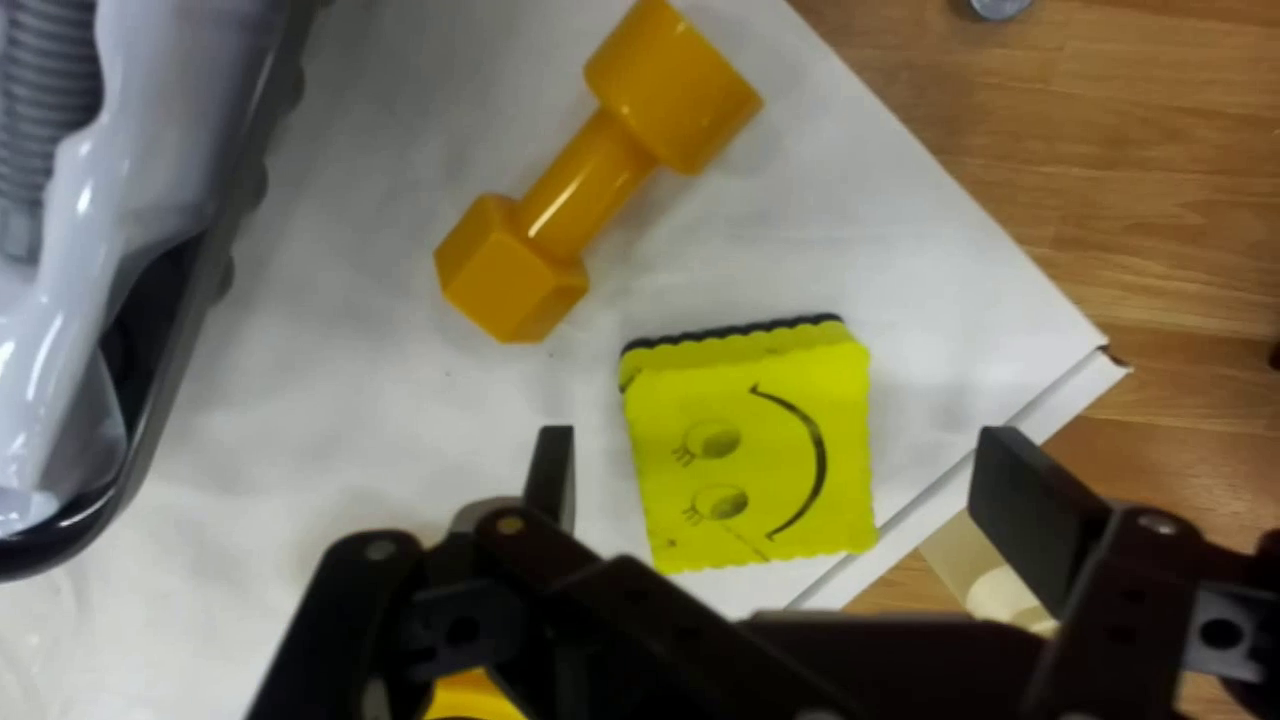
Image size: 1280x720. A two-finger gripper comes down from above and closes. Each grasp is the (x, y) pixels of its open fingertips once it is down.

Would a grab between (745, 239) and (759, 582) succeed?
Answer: Yes

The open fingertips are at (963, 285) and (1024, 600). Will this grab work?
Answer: No

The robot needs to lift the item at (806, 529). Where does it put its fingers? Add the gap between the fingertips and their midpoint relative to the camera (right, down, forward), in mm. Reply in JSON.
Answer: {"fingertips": [[589, 450], [901, 412]], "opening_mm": 72, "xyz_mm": [23, 16, 170]}

